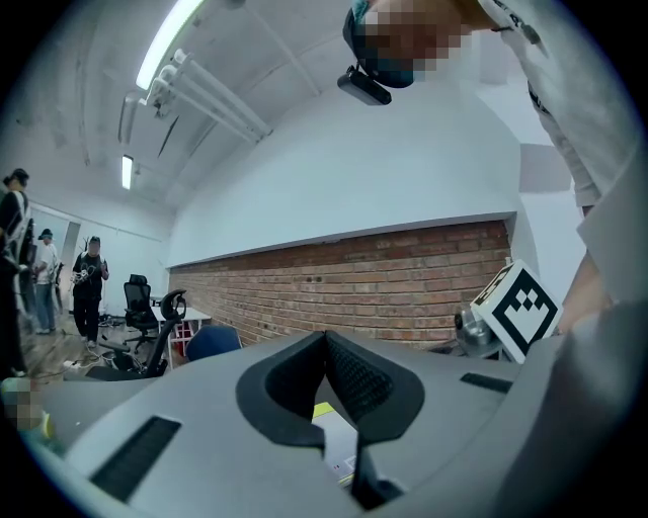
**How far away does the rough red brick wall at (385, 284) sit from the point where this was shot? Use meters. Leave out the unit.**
0.77

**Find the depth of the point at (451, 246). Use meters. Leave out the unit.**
0.65

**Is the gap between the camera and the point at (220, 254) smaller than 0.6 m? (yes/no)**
No

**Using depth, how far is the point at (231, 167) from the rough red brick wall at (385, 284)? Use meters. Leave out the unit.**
2.29

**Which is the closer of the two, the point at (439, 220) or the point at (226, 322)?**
point at (439, 220)

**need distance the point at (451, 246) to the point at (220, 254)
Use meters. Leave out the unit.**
1.82

